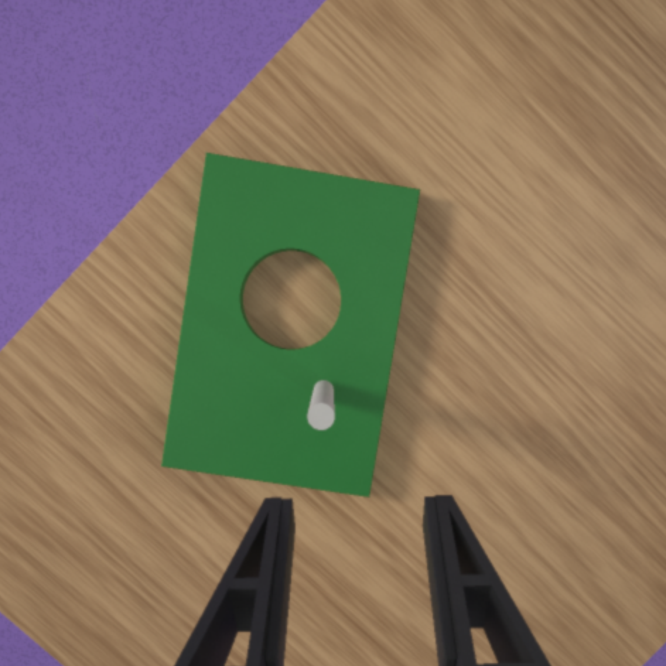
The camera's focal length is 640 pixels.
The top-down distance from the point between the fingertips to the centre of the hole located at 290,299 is 2.3 inches.
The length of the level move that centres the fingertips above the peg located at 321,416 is 0.8 inches.
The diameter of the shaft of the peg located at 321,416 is 0.3 inches.
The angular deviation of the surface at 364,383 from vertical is 90 deg.
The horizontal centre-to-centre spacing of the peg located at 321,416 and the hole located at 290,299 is 1.5 inches.
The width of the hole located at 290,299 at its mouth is 1.6 inches.
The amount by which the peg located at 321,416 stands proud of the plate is 2.7 inches.
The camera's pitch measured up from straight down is 1 deg.
